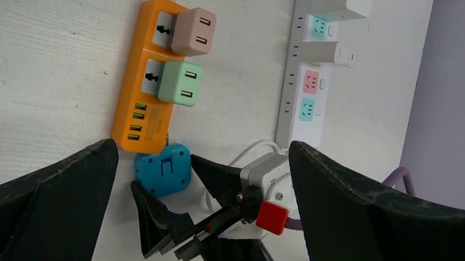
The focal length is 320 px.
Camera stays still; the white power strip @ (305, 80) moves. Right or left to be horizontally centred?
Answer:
Left.
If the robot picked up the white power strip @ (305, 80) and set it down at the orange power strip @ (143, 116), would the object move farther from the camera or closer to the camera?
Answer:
Closer.
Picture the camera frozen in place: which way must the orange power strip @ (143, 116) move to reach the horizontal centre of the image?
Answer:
Right.
